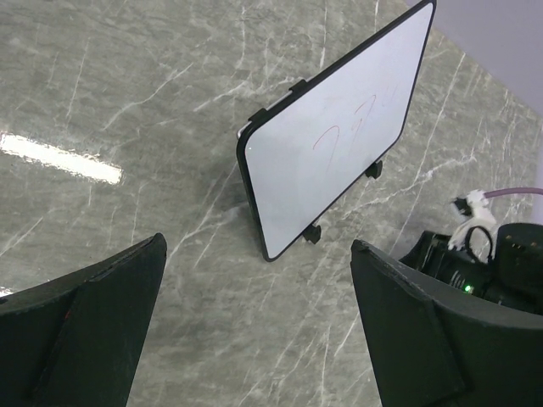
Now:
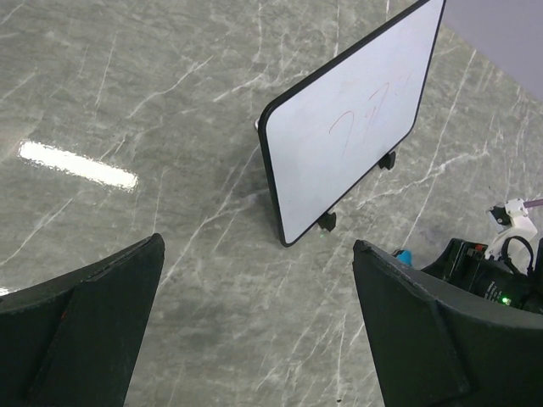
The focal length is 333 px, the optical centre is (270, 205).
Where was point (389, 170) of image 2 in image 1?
[376, 178]
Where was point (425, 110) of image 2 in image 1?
[413, 116]
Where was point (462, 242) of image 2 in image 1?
moved
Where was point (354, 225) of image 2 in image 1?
[339, 236]
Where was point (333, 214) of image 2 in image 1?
[318, 227]
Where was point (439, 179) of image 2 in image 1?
[426, 186]
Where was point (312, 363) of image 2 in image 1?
[296, 376]
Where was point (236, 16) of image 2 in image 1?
[218, 20]
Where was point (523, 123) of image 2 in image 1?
[510, 127]
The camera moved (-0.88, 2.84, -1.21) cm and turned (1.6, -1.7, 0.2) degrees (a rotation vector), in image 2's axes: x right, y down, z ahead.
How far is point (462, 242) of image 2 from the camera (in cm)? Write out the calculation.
Same point in image 1: it moved, so can't triangulate
Depth by eye ≈ 41.2 cm
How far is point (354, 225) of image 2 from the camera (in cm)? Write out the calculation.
Same point in image 1: (339, 236)
Lens distortion: small
With the camera's turn undone = (339, 236) rotated by (-1.6, 1.7, -0.2) degrees = (350, 245)
Shift in y = 245 - 225 = 20 px
Pixels from centre = 245 - 205 = 40 px
Depth = (focal length * move down - pixels from centre * move ahead) / shift = (333 * 2.84 - 40 * (-1.21)) / 20 = (945.72 - (-48.4)) / 20 = 994.12 / 20 = 49.7 cm
